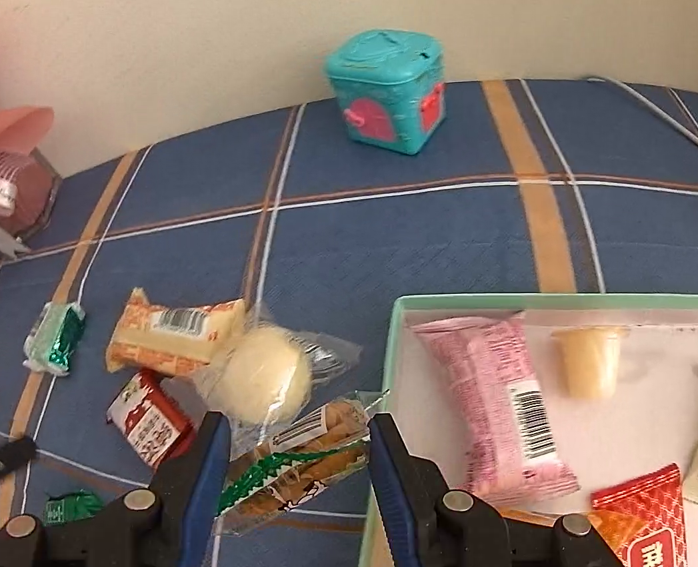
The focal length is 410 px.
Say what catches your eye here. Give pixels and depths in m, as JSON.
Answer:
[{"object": "orange packet", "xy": [172, 335], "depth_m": 0.243}, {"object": "jelly cup", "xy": [589, 362], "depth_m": 0.188}, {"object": "red packet", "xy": [149, 425], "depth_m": 0.223}, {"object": "wrapped round bun", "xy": [266, 382], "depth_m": 0.204}, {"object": "teal tin", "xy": [383, 102], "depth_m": 0.289}, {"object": "mint-edged box", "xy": [585, 300], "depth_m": 0.206}]

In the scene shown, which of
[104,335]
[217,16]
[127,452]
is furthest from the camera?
[217,16]

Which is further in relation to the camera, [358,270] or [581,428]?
[358,270]

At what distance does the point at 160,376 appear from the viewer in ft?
0.802

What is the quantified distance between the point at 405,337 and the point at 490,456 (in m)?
0.090

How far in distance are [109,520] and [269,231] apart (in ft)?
0.876

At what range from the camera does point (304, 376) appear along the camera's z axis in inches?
8.46

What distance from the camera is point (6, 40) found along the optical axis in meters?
0.290

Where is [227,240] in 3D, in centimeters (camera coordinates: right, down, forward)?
(-9.6, -3.6, 31.8)

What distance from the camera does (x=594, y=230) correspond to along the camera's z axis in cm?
25.0

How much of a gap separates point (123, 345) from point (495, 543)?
26.0 centimetres

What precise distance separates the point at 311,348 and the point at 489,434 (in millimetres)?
104

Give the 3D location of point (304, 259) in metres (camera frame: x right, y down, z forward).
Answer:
(-0.031, -0.017, 0.289)

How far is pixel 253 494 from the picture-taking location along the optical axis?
0.355 feet

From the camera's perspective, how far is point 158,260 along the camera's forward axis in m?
0.327

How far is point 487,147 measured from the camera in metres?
0.313

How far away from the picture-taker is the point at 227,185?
14.02 inches
